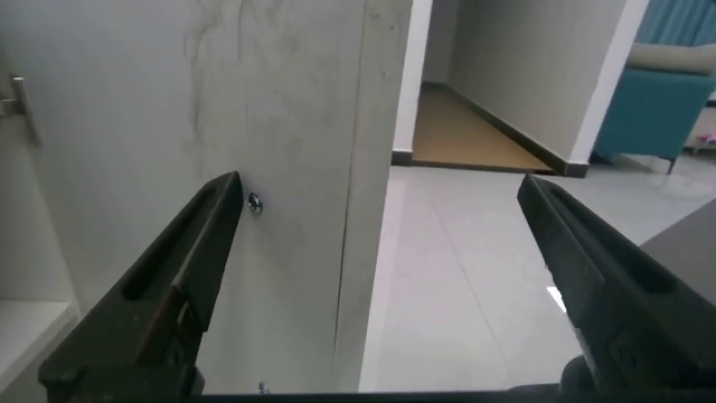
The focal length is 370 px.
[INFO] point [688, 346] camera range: 63 mm
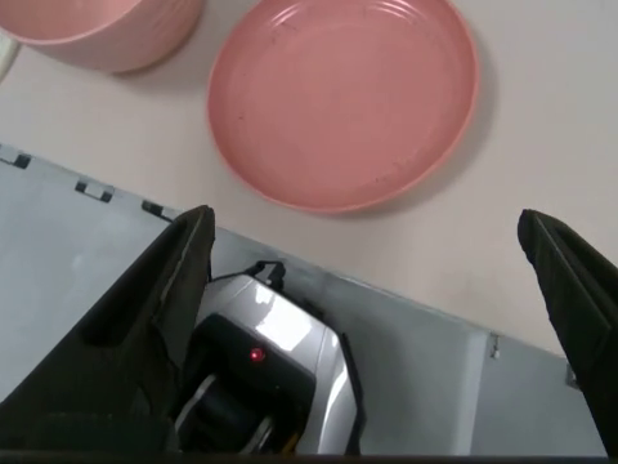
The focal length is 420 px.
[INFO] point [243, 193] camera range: 306 mm
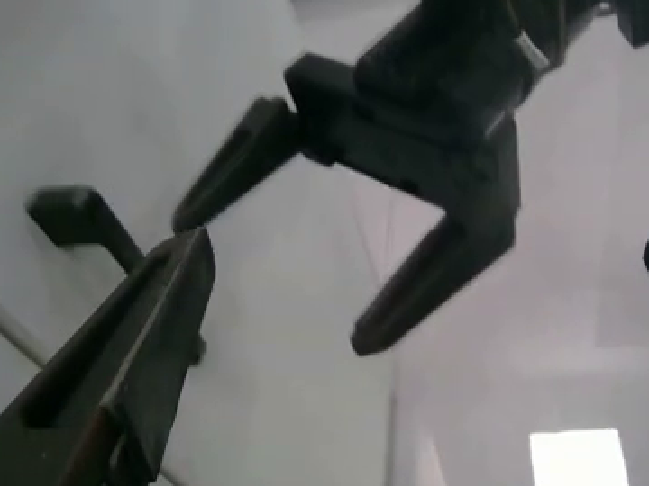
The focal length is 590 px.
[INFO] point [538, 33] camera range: 192 mm
